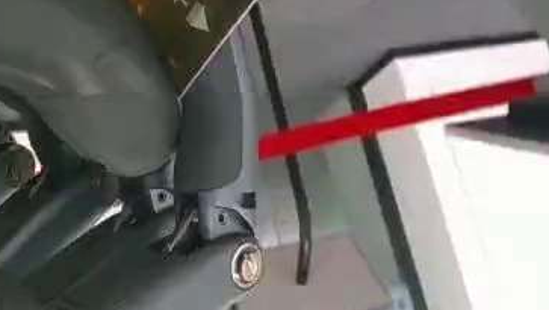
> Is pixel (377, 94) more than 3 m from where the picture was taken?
yes
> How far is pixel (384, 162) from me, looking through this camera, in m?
about 3.74 m
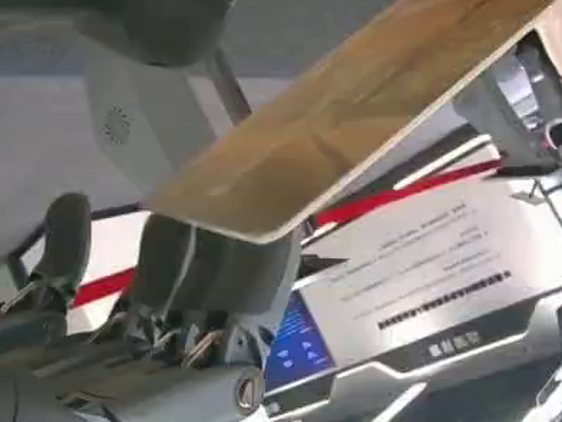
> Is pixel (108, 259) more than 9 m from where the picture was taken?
no
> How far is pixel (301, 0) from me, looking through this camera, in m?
about 2.58 m
